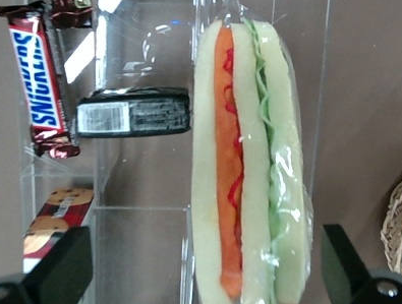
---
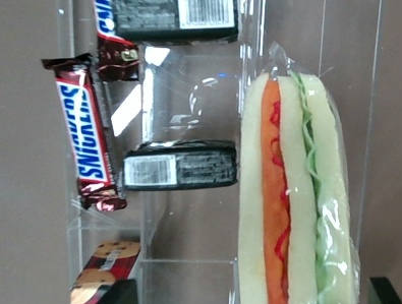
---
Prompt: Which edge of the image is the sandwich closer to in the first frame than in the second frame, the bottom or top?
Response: top

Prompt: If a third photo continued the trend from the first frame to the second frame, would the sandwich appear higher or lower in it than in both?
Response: lower

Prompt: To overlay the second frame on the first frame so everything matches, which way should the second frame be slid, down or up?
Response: up

